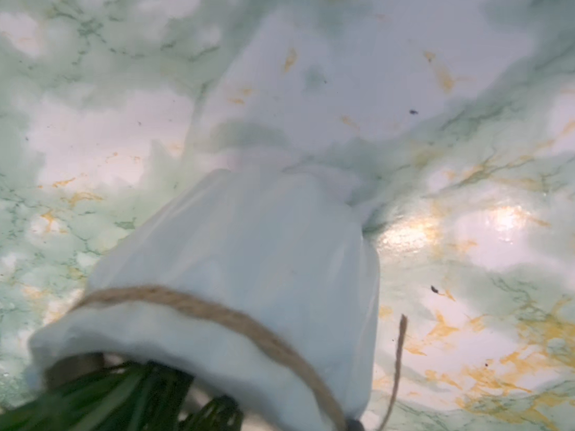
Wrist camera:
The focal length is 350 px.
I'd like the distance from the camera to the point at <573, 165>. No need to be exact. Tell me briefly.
The point at <573, 165> lies at roughly 13 centimetres from the camera.
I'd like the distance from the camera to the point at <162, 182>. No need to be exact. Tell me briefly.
The point at <162, 182> lies at roughly 19 centimetres from the camera.
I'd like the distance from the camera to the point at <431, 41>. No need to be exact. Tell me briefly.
The point at <431, 41> lies at roughly 13 centimetres from the camera.
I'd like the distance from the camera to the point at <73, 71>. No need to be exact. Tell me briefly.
The point at <73, 71> lies at roughly 18 centimetres from the camera.
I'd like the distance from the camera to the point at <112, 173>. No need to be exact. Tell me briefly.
The point at <112, 173> lies at roughly 19 centimetres from the camera.
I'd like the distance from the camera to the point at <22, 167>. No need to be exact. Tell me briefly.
The point at <22, 167> lies at roughly 21 centimetres from the camera.
